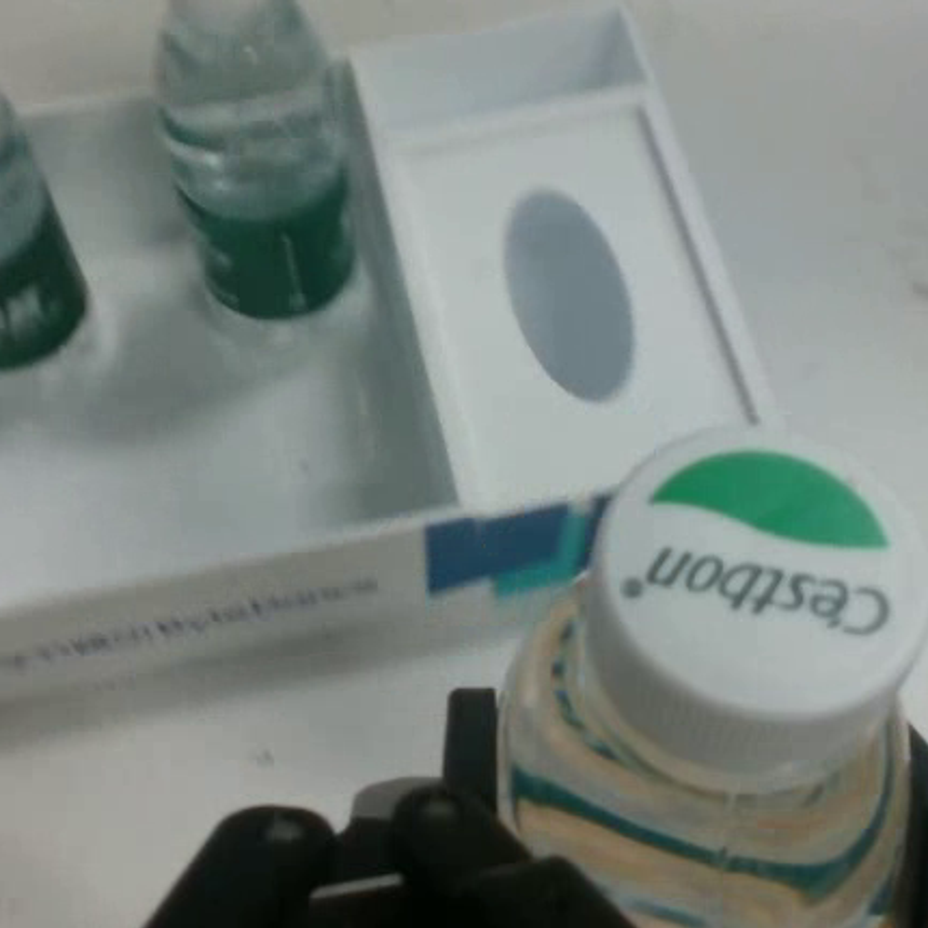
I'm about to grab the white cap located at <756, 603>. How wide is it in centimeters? 3.2cm.
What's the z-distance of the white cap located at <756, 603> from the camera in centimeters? 12.8cm.
